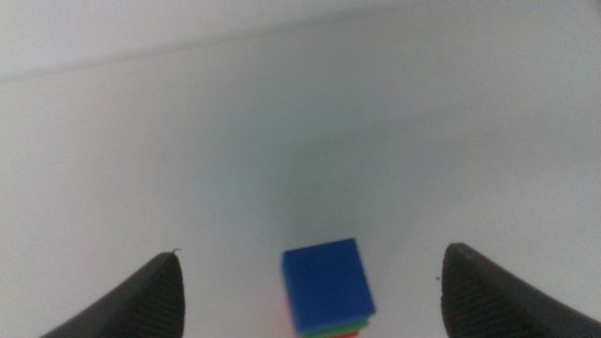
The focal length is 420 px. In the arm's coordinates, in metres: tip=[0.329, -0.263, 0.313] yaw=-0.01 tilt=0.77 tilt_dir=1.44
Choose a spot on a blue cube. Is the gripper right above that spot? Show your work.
Blue cube: at (324, 276)
Going straight down, the gripper lands at: (273, 330)
Gap right in the image ≈ 0.026 m
Gap up in the image ≈ 0.024 m
Image right, in the arm's axes = (cos(yaw), sin(yaw)) = (cos(-0.01), sin(-0.01)) = (1.000, -0.010)
Image up, in the arm's axes = (-sin(yaw), cos(yaw)) = (0.010, 1.000)
Move = gap right × image right + gap up × image up = 0.026 × (1.000, -0.010) + 0.024 × (0.010, 1.000) = (0.026, 0.024) m
New position = tip + move = (0.329, -0.263) + (0.026, 0.024) = (0.355, -0.239) m
Distance to move = √(0.026² + 0.024²) = 0.035 m
Lined up (within 0.02 m)? 0.035 ≥ 0.02, so no
